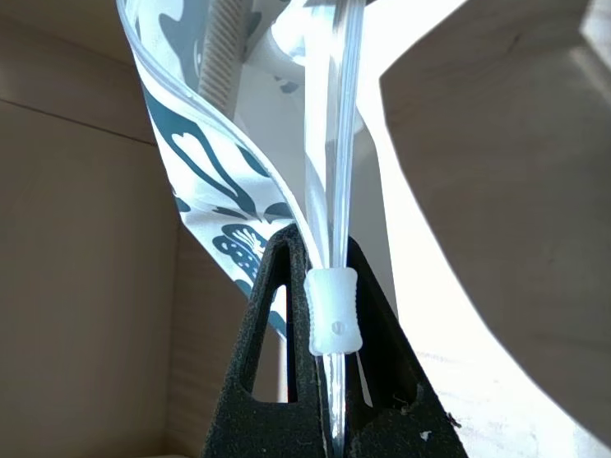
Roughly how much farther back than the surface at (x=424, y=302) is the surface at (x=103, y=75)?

about 142 millimetres

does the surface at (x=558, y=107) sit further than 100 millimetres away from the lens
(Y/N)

Y

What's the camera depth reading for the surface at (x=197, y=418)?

about 429 millimetres

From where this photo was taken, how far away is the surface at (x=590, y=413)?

about 227 millimetres

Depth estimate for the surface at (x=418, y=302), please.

about 293 millimetres

